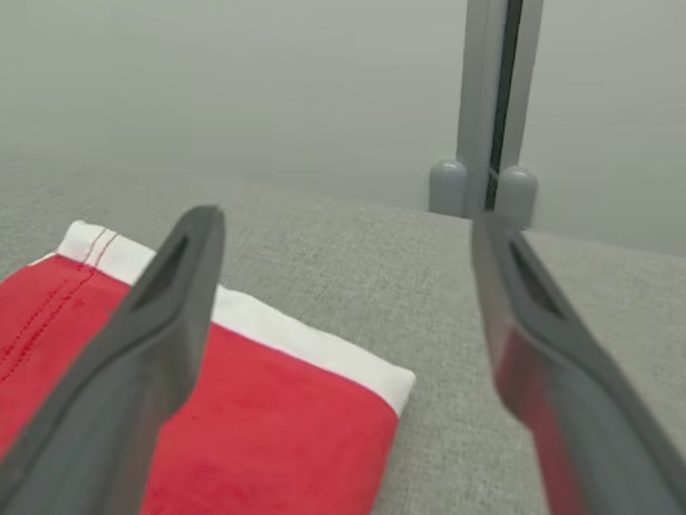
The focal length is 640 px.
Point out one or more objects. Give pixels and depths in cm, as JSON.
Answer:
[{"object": "garment", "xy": [291, 471], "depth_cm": 19.9}]

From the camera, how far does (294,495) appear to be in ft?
0.634

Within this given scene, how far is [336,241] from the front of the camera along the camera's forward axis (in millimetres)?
354

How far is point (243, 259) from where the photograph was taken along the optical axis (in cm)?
33.7

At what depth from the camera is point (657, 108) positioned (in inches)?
21.19

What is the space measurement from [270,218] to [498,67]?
308 mm

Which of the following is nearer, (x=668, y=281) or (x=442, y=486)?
(x=442, y=486)

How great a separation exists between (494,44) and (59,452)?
1.824ft

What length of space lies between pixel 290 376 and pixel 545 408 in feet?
0.508

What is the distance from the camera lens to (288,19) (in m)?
0.598

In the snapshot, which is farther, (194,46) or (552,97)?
(194,46)

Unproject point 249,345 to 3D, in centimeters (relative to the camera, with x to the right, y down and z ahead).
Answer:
(-3.4, 3.1, 23.3)

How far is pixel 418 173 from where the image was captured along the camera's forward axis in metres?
0.660

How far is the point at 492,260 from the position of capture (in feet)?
0.313

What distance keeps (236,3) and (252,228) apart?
0.342 metres

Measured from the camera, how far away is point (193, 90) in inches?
27.23

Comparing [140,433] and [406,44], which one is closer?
[140,433]

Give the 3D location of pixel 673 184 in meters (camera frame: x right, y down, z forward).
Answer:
(0.311, -0.069, 0.578)
